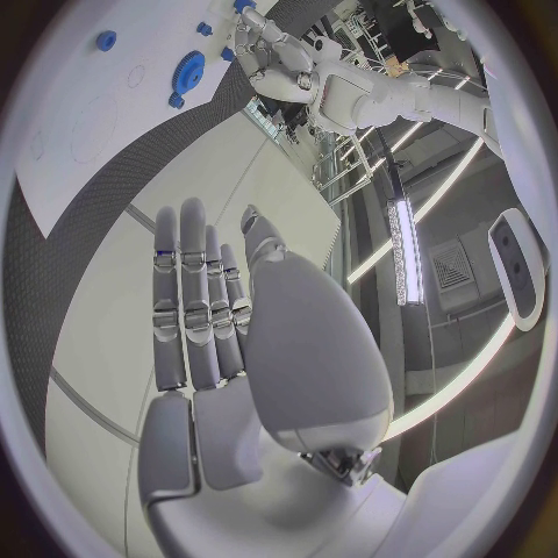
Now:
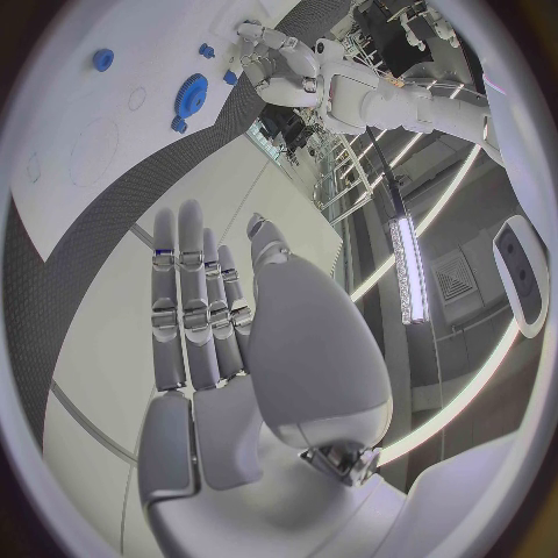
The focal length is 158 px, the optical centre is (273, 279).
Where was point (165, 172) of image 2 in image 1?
[162, 149]
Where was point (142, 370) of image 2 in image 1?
[141, 350]
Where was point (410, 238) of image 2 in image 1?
[409, 224]
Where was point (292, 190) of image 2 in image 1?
[290, 168]
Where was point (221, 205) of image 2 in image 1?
[218, 183]
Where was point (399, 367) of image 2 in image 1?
[393, 351]
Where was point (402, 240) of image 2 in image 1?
[400, 224]
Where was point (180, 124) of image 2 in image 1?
[177, 100]
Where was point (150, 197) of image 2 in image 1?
[147, 173]
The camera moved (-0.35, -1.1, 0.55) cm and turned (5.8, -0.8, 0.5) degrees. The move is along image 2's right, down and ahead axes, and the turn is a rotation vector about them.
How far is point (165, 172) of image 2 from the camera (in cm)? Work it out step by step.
Same point in image 1: (162, 149)
Lens distortion: too large to triangulate
Depth by eye ≈ 25.7 cm
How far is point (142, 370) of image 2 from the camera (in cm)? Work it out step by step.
Same point in image 1: (141, 350)
Lens distortion: too large to triangulate
Depth by eye ≈ 81.9 cm
